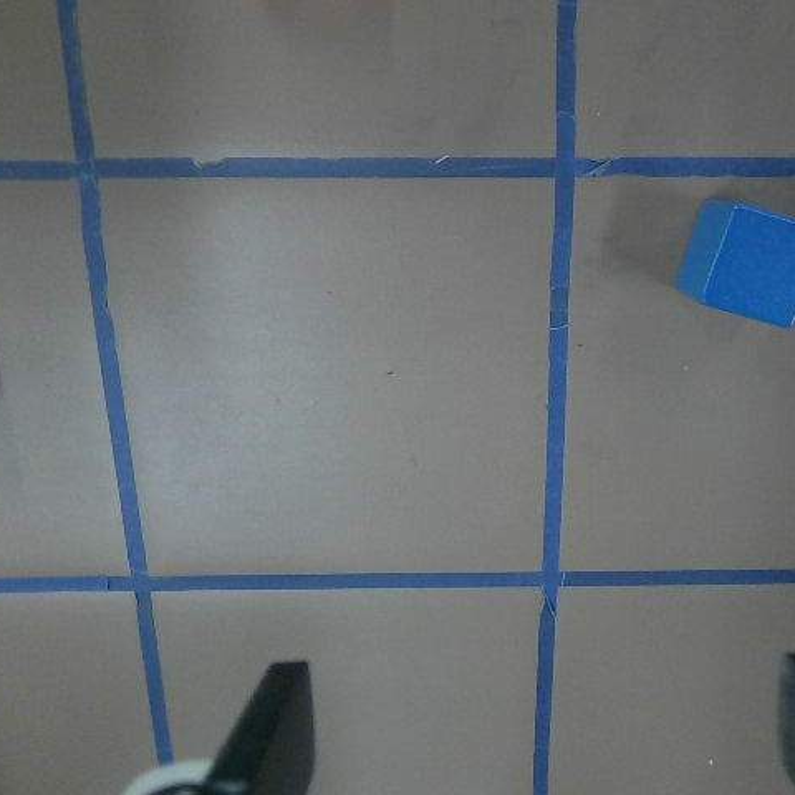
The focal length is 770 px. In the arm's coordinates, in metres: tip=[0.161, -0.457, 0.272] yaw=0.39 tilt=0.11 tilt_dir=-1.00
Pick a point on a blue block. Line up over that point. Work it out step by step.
Blue block: pixel (751, 264)
Where the gripper would land: (494, 391)
Offset right in the picture ≈ 0.120 m
Offset up in the picture ≈ 0.069 m
Picture right, in the arm's axes = (cos(yaw), sin(yaw)) = (cos(0.39), sin(0.39)) = (0.925, 0.380)
Picture up, in the arm's axes = (-sin(yaw), cos(yaw)) = (-0.380, 0.925)
Move = offset right × picture right + offset up × picture up = 0.120 × (0.925, 0.380) + 0.069 × (-0.380, 0.925) = (0.085, 0.109) m
Goal = tip + move = (0.161, -0.457) + (0.085, 0.109) = (0.246, -0.348) m
Distance to move = √(0.085² + 0.109²) = 0.138 m
Lined up before the move (within 0.02 m)? 0.138 ≥ 0.02, so no
